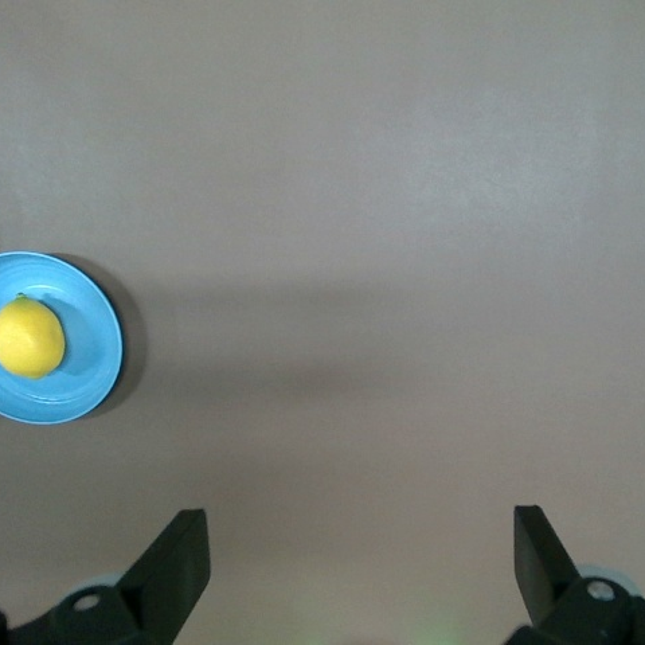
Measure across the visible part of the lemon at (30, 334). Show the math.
Real span ≈ 7.8 cm
Edges: (11, 373), (45, 305)
Span in pixels = sqrt((45 - 11)^2 + (373 - 305)^2) = 76 px
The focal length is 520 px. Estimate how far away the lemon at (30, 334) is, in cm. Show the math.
Depth = focal length * real span / span in pixels = 520 * 7.8 / 76 = 53.4 cm
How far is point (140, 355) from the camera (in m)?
0.602
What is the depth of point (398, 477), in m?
0.631
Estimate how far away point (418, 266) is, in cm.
58.3
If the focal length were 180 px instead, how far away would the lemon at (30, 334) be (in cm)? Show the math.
Depth = focal length * real span / span in pixels = 180 * 7.8 / 76 = 18.5 cm
